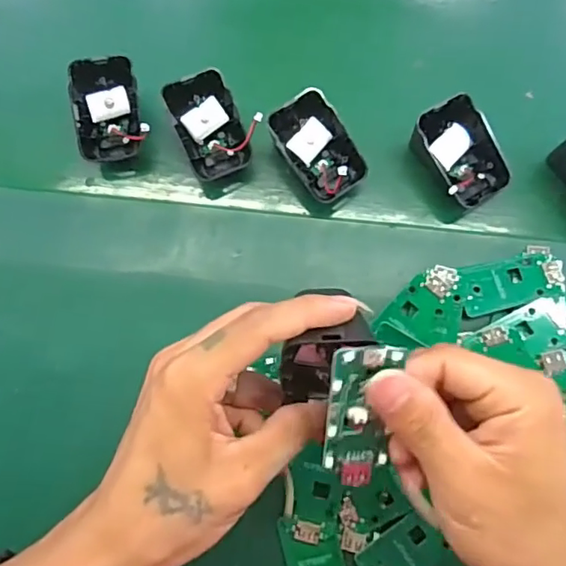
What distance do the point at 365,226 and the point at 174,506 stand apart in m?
0.21

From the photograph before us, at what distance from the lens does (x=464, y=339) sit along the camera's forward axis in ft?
1.13

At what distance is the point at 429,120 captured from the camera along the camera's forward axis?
35.7 cm

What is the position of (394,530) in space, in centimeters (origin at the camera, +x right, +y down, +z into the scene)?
(6.2, 13.5, 33.2)

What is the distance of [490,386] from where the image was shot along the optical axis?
0.780 feet

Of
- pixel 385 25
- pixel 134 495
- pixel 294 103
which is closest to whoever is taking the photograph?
pixel 134 495

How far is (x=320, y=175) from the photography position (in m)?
0.37

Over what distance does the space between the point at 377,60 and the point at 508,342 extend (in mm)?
456

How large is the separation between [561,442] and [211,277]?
0.21 m

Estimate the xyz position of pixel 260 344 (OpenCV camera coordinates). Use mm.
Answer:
(-10, 24, 237)

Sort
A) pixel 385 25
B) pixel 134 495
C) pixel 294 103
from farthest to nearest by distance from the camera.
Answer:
pixel 385 25 → pixel 294 103 → pixel 134 495

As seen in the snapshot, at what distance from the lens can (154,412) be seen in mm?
237

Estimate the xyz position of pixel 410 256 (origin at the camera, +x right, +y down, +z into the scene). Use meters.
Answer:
(0.082, -0.020, 0.365)

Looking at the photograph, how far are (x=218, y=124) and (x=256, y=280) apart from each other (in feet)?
0.36

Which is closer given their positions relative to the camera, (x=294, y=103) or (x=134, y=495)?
(x=134, y=495)

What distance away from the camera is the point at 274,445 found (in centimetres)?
25.7

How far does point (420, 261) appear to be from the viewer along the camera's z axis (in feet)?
1.20

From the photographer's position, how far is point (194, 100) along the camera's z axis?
0.36m

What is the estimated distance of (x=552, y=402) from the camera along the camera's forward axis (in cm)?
23.3

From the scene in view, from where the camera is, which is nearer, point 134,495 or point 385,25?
point 134,495

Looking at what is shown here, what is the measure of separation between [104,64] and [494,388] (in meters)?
0.31

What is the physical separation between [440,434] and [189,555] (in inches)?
4.47
